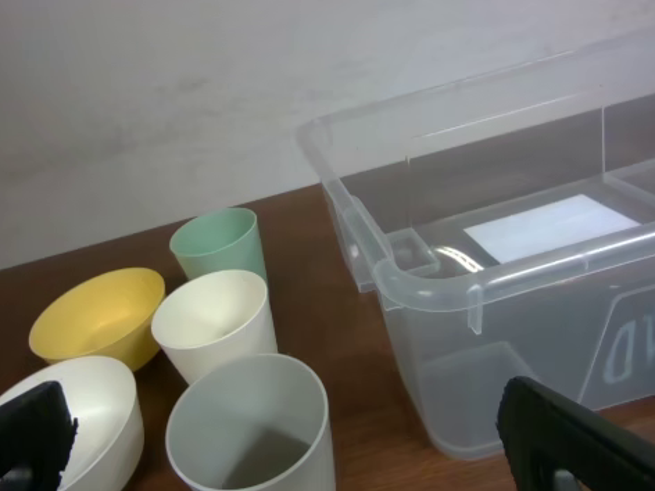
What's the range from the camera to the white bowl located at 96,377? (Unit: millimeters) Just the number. 327
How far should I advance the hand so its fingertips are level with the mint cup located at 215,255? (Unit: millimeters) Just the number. 232
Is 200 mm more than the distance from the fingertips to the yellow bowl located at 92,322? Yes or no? No
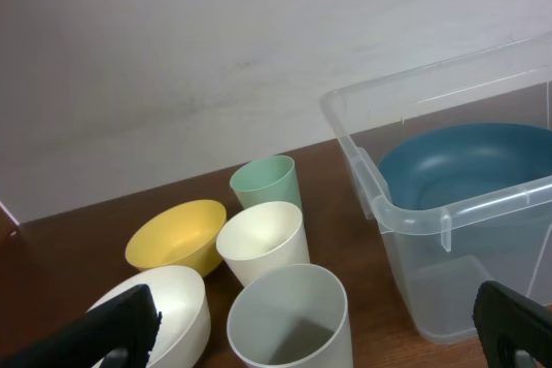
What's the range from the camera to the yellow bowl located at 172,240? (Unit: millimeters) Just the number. 430
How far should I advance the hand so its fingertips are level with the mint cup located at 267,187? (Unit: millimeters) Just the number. 233
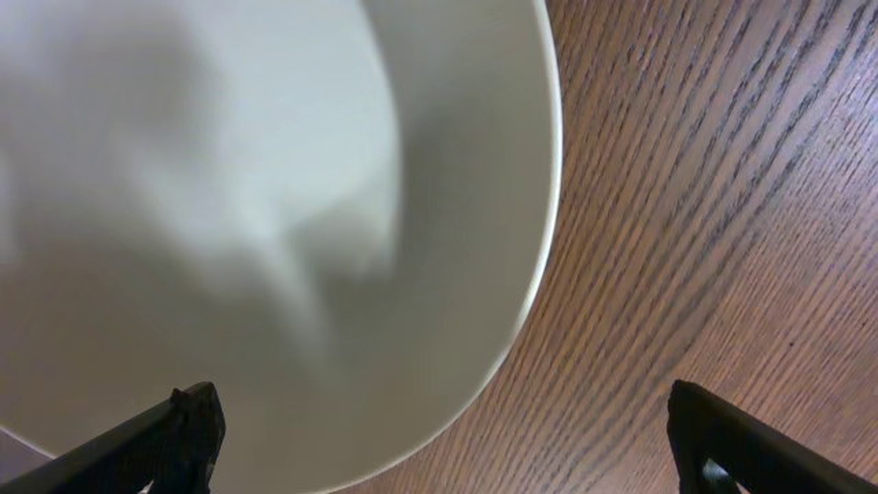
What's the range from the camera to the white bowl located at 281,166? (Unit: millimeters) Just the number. 149
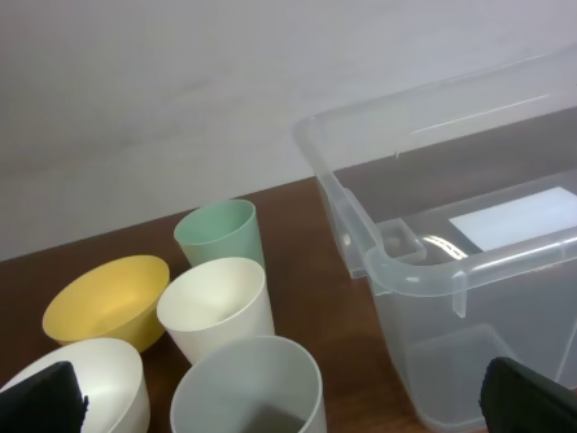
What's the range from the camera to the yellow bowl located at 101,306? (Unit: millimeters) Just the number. 429
